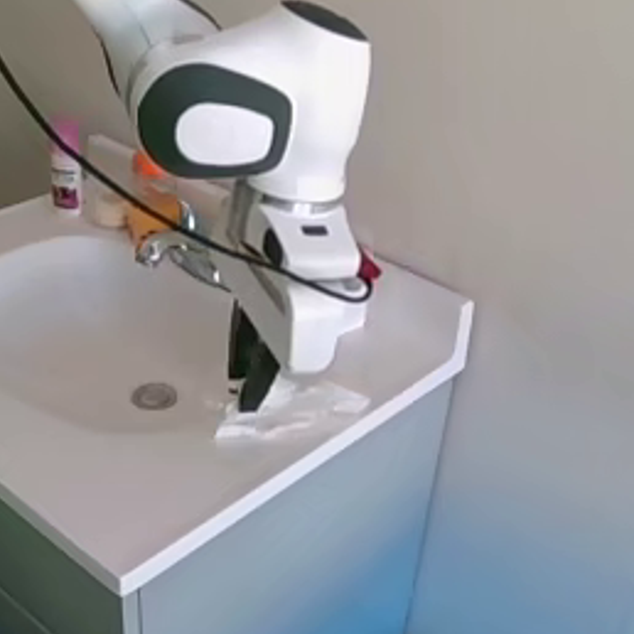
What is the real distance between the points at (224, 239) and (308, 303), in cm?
16.4
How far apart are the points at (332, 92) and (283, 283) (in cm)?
14.3
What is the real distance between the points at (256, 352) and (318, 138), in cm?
19.9
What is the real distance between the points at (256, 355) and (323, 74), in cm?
24.6
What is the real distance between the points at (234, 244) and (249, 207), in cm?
9.5
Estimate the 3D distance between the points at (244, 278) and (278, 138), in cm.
16.2
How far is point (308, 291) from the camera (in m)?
0.735
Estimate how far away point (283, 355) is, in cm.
76.2
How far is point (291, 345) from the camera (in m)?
0.747
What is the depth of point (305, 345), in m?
0.751
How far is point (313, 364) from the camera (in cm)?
76.4
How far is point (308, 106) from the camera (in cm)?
69.8
